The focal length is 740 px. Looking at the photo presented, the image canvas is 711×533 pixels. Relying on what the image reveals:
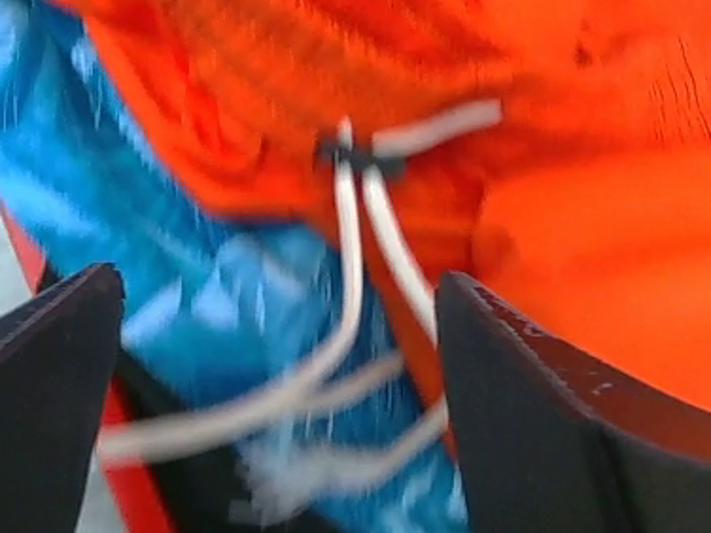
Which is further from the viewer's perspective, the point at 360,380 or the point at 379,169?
the point at 360,380

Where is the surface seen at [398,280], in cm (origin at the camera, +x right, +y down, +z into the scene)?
(1.1, 0.3, 19.7)

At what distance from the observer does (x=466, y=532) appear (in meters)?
0.26

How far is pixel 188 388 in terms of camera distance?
0.23m

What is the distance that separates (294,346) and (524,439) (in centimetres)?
13.1

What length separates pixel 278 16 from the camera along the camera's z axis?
16.5 cm

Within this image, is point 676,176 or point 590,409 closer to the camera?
point 590,409

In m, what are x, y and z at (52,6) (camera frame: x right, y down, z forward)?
(-0.092, -0.079, 0.213)

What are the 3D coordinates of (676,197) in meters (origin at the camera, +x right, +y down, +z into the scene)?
(0.096, -0.021, 0.226)

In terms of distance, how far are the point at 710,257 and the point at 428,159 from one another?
0.286 ft

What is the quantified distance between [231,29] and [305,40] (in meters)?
0.02

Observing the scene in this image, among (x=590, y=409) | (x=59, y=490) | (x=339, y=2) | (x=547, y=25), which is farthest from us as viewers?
(x=547, y=25)

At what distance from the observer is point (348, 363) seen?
0.22m

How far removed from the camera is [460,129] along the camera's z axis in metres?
0.21

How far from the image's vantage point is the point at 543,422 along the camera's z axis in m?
0.09

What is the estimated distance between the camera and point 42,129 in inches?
8.22

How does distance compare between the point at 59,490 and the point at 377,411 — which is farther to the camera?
the point at 377,411

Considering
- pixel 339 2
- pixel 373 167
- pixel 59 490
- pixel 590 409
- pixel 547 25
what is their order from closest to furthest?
pixel 590 409, pixel 59 490, pixel 373 167, pixel 339 2, pixel 547 25

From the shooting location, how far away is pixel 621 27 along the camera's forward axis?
295 mm

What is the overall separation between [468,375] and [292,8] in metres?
0.09

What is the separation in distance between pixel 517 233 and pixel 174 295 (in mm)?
99

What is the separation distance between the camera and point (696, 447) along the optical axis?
0.228 feet
